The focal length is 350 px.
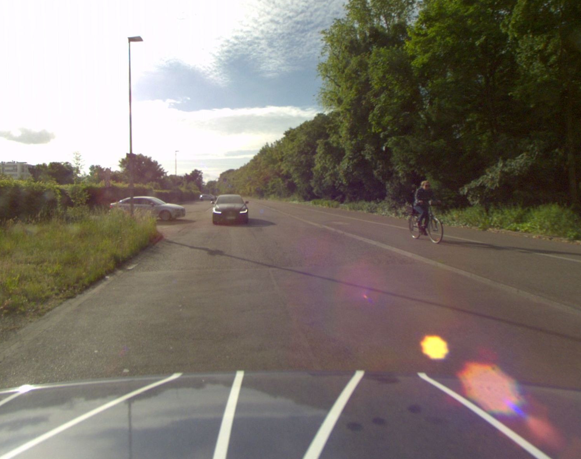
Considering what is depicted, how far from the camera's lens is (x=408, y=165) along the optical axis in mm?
21104

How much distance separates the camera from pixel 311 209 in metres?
23.3

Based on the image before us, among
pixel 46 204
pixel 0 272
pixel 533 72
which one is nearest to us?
pixel 0 272

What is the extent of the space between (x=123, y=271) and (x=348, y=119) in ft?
61.3

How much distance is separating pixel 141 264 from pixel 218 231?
7.09 m

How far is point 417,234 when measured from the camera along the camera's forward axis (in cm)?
970

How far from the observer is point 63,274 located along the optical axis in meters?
6.65

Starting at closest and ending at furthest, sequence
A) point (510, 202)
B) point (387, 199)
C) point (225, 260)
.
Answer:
point (225, 260) < point (510, 202) < point (387, 199)

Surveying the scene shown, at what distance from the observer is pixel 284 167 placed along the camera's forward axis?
52.3 metres

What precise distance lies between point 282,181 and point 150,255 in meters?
55.1

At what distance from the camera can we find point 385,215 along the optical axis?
15.8 metres

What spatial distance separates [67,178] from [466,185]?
74261 millimetres

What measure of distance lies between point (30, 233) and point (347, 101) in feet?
62.4

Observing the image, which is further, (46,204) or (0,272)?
(46,204)

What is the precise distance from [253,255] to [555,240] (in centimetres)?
658

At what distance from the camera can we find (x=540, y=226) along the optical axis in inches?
420

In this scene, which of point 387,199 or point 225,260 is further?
point 387,199

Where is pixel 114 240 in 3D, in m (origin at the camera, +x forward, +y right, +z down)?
(9.33, -4.92, 0.34)

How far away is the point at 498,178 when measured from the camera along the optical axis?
1412cm

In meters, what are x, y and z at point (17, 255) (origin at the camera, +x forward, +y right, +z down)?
(7.71, -6.54, 0.66)

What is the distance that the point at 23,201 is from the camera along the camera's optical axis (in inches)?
563

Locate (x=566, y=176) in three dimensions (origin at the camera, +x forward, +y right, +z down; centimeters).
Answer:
(1551, 1064, -219)

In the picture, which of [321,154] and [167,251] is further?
[321,154]
